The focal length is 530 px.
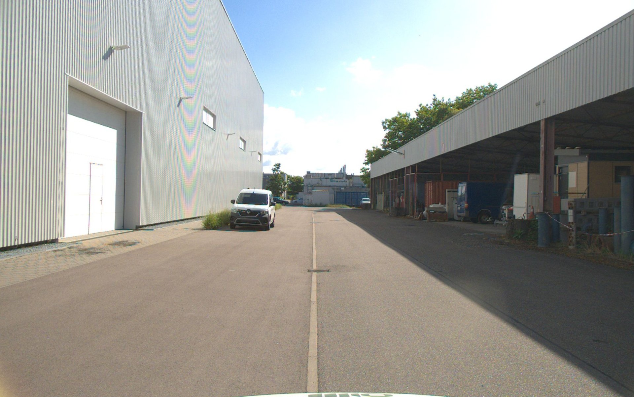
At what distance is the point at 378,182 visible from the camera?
231ft

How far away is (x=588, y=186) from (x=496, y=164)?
30.0 meters

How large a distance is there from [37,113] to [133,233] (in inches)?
282

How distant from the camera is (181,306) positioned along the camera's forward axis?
7376 millimetres

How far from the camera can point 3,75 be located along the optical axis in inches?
455

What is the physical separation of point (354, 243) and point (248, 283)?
9.06 meters

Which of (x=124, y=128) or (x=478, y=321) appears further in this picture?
(x=124, y=128)

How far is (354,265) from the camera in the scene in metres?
12.5

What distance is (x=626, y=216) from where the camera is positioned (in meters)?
13.4

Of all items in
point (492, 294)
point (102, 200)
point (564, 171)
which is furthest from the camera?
point (564, 171)

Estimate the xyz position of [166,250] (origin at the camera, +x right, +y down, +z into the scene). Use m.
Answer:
(-4.18, 1.41, 14.28)

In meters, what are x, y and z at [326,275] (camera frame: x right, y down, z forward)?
(0.10, 1.58, 11.05)

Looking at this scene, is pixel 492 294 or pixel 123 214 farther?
pixel 123 214

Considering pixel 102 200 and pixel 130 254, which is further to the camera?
pixel 102 200

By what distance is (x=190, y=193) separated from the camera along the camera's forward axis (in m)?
29.3

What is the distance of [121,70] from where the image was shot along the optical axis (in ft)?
60.8

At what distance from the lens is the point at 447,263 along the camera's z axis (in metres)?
12.3

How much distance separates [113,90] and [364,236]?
1041 centimetres

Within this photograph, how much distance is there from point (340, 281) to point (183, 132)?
63.8 ft

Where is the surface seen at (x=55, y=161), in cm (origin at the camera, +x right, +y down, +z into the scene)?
(-696, -84, 1394)

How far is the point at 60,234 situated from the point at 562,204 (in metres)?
15.1

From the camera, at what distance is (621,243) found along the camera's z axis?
13.7 meters

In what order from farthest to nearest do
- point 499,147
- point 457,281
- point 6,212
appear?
1. point 499,147
2. point 6,212
3. point 457,281
